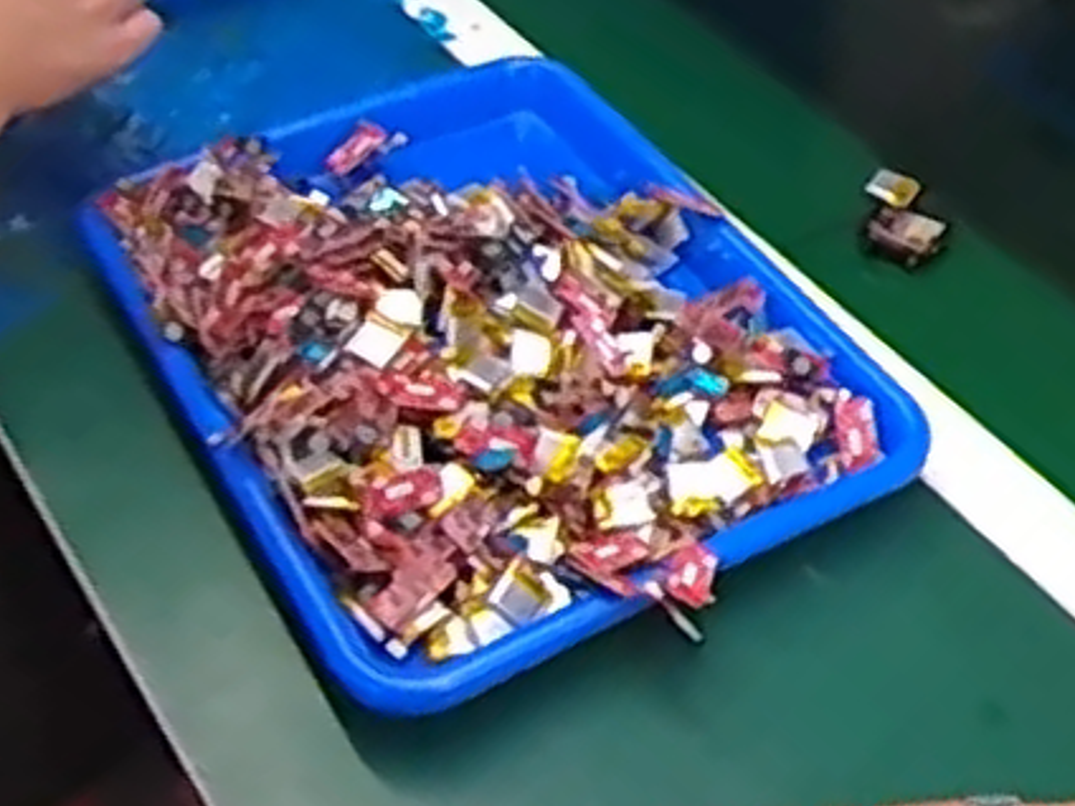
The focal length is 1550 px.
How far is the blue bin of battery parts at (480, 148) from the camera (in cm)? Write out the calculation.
Endpoints: (318, 664), (896, 380)
Actual span ≈ 27.5 cm
Span in the image = √((896 - 318)² + (664 - 380)²) = 644 px
Distance = focal length × actual span / span in the image = 1550 × 27.5 / 644 = 66.2 cm
